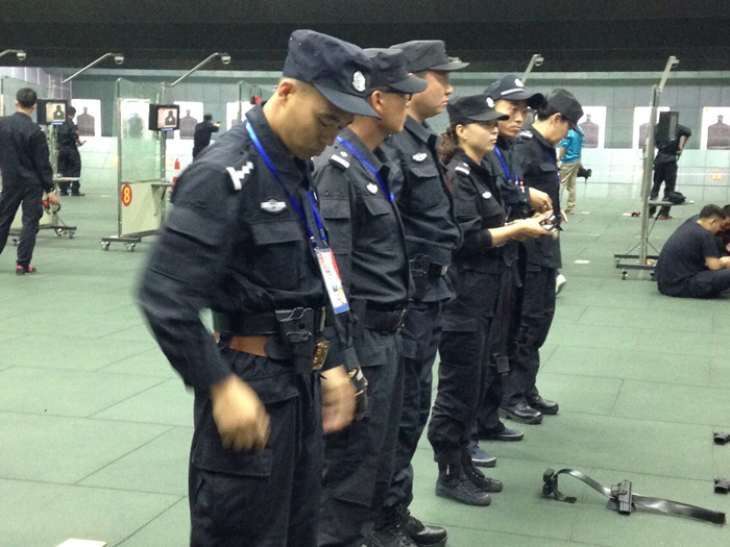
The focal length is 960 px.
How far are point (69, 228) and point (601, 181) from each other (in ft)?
42.5

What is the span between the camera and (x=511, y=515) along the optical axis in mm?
4082

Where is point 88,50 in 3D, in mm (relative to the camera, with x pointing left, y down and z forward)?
(3779, -3046, 13125)

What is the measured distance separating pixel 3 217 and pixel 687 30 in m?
7.49

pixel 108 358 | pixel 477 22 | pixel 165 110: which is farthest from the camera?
pixel 165 110

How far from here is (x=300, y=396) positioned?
2287 millimetres

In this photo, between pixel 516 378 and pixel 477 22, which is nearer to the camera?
pixel 516 378

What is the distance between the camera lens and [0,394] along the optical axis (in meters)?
5.57

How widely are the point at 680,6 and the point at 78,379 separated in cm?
700

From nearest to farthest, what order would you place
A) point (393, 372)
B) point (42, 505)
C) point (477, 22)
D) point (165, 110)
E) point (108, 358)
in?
point (393, 372)
point (42, 505)
point (108, 358)
point (477, 22)
point (165, 110)

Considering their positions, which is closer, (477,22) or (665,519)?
(665,519)

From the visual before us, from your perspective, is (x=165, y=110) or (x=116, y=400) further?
(x=165, y=110)

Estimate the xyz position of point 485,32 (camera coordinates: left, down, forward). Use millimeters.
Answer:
(-1332, -2664, 10633)

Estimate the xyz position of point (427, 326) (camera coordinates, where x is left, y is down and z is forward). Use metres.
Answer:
(-0.23, 0.20, 3.61)

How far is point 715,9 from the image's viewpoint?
9539 millimetres

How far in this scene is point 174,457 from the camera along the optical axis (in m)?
4.57

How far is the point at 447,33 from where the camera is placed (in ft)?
35.0

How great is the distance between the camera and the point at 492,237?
4223 millimetres

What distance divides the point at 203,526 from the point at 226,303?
1.69 ft

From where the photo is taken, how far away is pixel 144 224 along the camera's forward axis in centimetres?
1264

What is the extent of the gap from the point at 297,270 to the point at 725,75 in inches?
795

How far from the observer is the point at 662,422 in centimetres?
545

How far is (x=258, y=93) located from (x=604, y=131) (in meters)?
10.0
